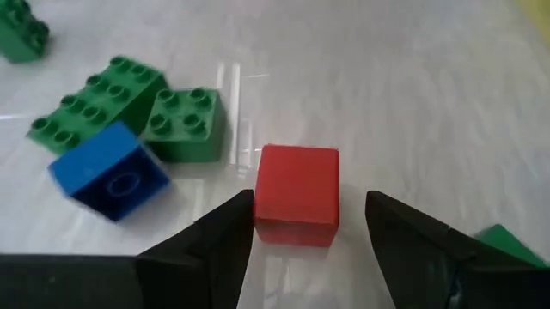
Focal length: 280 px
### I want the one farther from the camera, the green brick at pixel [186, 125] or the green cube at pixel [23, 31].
Between the green brick at pixel [186, 125] and the green cube at pixel [23, 31], the greater distance from the camera belongs to the green cube.

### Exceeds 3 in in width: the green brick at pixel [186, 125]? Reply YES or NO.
NO

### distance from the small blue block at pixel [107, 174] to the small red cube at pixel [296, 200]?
The small blue block at pixel [107, 174] and the small red cube at pixel [296, 200] sit about 2.8 in from each other.

